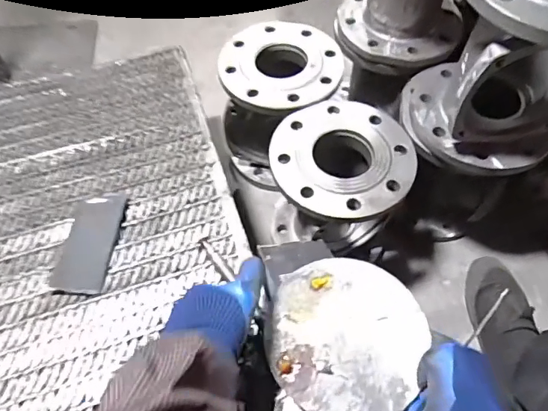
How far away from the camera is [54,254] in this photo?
56.2 cm

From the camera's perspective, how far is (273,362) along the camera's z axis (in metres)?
0.452

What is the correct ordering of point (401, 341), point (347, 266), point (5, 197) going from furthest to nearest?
point (5, 197) → point (347, 266) → point (401, 341)

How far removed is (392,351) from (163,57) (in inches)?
22.09

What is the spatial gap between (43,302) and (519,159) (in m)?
0.617

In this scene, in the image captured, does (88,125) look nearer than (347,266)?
No

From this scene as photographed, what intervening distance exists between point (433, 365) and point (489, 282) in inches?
14.37

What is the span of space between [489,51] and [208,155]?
1.208 ft

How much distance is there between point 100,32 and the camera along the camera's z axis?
3.454 ft

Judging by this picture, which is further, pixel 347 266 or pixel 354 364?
pixel 347 266

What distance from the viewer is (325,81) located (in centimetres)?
68.3

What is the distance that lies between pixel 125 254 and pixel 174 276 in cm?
7.1

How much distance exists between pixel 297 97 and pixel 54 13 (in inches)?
35.30

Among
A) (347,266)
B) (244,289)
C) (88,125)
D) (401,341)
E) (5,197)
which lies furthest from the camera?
(88,125)

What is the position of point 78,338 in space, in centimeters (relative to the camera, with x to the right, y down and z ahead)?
(-21.9, 14.9, 50.9)

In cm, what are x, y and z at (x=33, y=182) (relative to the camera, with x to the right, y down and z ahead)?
(-32.6, -3.1, 61.5)

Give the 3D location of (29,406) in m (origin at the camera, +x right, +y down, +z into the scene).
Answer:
(-0.254, 0.209, 0.472)

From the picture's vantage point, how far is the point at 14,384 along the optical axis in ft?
1.584

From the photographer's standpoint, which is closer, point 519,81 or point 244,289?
point 244,289

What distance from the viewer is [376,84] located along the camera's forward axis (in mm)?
810

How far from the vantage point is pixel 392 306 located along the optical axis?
1.599 ft

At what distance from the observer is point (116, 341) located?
508 millimetres

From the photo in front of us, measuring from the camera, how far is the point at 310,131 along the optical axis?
2.070 feet
